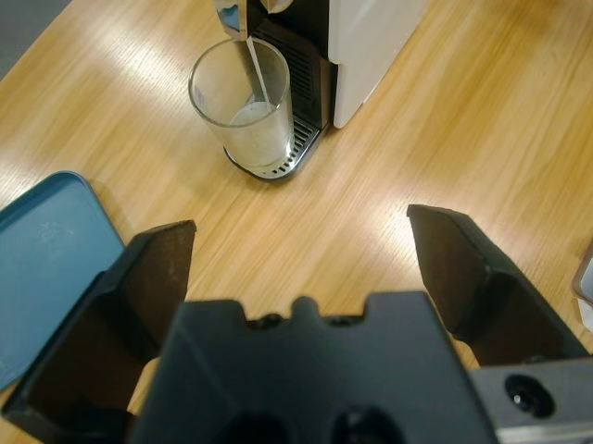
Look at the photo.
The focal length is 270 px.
Between point (120,314) and point (249,30), the one that comes first in depth is point (120,314).
Looking at point (29,407) and point (529,245), the one further back is point (529,245).
Point (477,217) has a depth from the camera of 0.276 m.
Going straight from point (29,407) to point (120,314) covers 0.028 m.
Between point (341,393) and point (336,276), the nearer to the camera turns out to be point (341,393).
Going straight from point (341,393) to point (529,245) covers 0.314 m.
